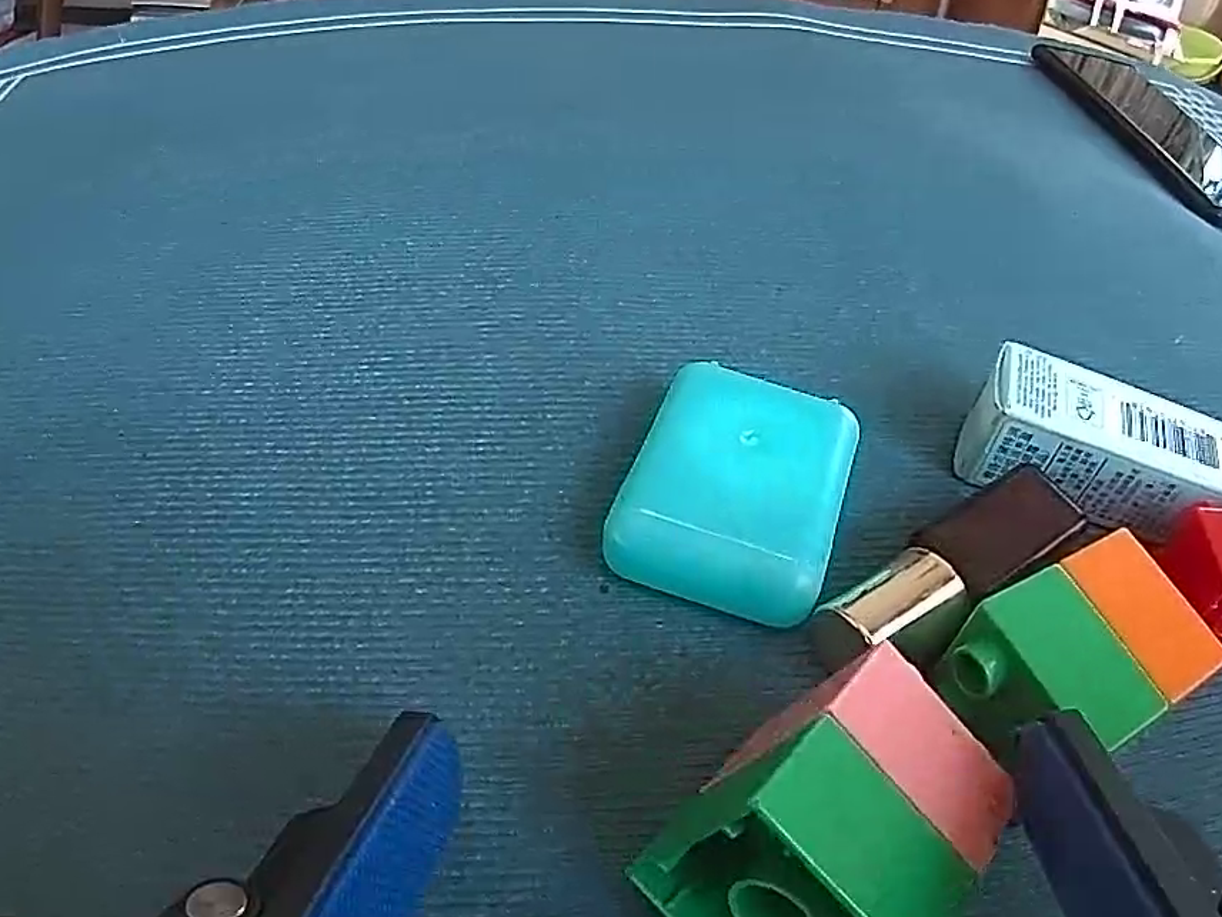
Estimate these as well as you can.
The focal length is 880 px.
- Is `depth(the black phone) - depth(the dark lipstick tube)` positive or negative?
= positive
- Seen from the camera, in which direction would pushing the black phone sideways first bring it nearer to the dark lipstick tube: right or left?
= left
- From which side of the photo should a sideways-moving cover start so that the dark lipstick tube stays visible longer than the black phone, left or right?
= right
